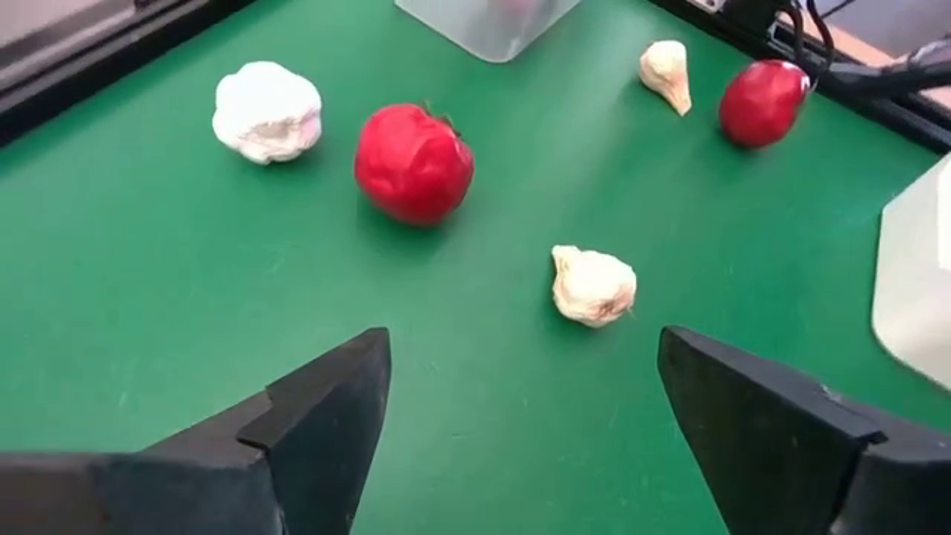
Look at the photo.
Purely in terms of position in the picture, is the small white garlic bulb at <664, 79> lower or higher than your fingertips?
higher
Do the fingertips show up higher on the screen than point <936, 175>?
no
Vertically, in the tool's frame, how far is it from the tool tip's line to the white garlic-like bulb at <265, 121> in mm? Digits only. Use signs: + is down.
-44
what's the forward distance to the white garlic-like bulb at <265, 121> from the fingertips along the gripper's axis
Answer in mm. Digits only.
188
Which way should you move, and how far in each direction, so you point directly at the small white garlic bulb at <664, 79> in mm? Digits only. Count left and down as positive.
-152, -72
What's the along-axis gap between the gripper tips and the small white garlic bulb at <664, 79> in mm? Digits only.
361
